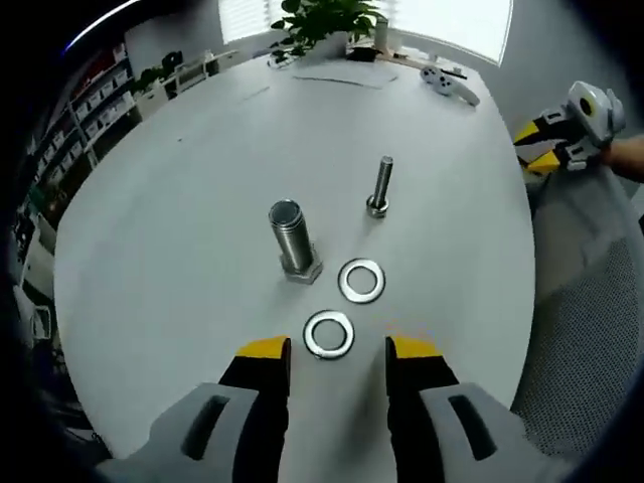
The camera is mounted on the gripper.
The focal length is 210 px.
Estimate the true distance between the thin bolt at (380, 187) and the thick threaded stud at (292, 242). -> About 8.6cm
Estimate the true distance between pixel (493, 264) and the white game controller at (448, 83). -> About 49.7cm
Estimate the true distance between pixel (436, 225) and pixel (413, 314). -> About 8.9cm
